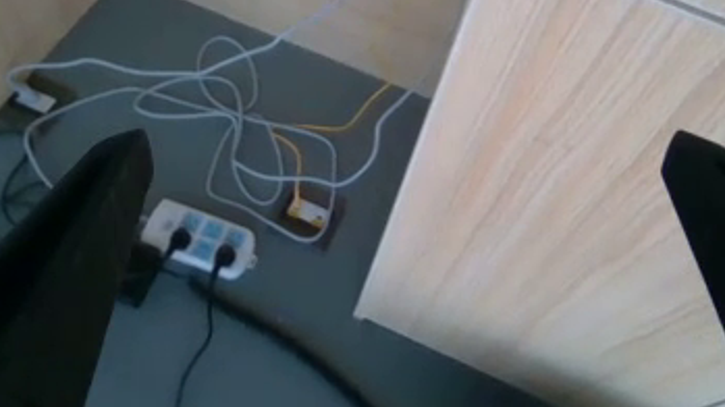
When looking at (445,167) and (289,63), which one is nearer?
(445,167)

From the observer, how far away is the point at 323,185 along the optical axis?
1.111 meters

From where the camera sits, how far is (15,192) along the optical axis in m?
1.035

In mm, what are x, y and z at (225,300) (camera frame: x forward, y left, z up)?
(1013, 199, -139)

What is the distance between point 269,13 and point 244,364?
23.55 inches

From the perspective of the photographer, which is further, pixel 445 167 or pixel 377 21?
pixel 377 21

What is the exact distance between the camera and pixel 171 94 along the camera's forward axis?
3.747 feet

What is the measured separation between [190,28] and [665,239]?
2.979 ft

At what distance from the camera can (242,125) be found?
1137mm

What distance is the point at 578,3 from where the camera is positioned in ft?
1.376

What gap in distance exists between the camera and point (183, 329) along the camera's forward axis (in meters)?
0.985

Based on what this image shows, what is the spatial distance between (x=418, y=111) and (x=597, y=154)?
0.695m

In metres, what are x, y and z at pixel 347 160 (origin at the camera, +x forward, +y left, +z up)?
(1.143, 0.024, 0.072)

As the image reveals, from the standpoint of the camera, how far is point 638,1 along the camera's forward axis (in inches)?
15.90

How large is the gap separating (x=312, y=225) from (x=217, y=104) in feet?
0.875

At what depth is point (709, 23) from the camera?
1.309 feet

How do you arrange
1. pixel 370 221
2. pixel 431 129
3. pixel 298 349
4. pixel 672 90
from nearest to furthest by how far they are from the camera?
1. pixel 672 90
2. pixel 431 129
3. pixel 298 349
4. pixel 370 221

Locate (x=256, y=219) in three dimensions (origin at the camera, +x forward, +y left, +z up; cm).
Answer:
(107.2, 16.4, -2.2)

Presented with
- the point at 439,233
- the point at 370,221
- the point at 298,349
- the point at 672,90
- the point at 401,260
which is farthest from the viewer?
the point at 370,221

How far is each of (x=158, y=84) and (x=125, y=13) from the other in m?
0.168

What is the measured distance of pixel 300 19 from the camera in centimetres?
117.4

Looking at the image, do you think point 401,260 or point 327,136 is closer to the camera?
point 401,260

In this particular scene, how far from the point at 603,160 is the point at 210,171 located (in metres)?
0.708
